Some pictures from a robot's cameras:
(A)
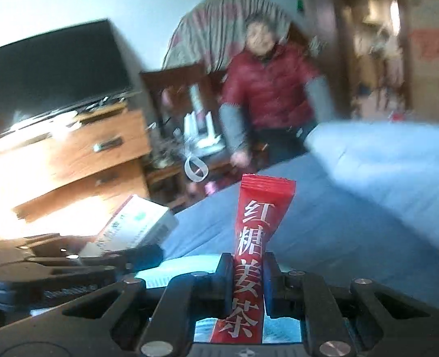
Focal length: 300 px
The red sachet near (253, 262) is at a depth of 0.13 meters.
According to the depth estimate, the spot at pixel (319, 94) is 1.42 meters from the camera.
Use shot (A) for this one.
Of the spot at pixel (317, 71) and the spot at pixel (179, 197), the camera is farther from the spot at pixel (179, 197).
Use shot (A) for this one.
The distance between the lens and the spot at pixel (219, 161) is 1.64 meters.
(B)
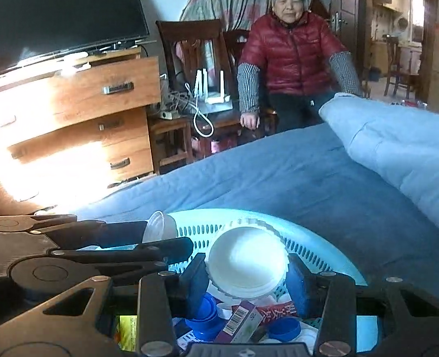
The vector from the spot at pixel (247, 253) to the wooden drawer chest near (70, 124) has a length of 1.08 meters.
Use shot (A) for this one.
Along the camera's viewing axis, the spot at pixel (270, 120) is 1.66 meters out.
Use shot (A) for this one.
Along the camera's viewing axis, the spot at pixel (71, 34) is 1.41 meters out.
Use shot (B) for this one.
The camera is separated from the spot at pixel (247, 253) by 0.13 meters.
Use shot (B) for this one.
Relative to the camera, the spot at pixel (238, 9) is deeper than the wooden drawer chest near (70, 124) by 0.78 meters.
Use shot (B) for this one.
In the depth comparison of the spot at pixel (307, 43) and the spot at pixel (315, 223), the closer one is the spot at pixel (315, 223).
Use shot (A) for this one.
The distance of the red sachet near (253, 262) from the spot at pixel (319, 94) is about 1.45 meters.
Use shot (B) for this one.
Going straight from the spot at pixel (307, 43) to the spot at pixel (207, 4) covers 0.72 meters.
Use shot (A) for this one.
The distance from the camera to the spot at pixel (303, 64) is 1.48 meters.
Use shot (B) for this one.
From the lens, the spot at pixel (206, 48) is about 1.76 meters away.
